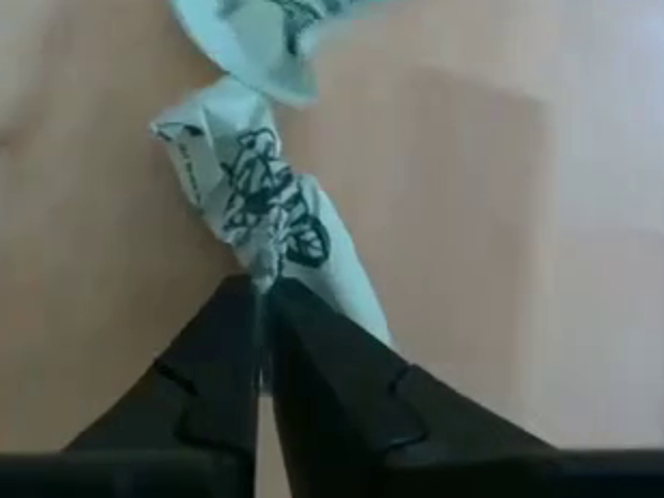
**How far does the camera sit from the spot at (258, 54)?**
11.0 cm

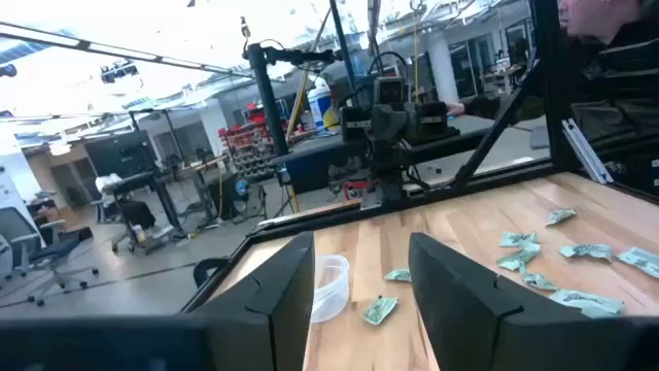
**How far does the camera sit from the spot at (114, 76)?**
378.5 cm

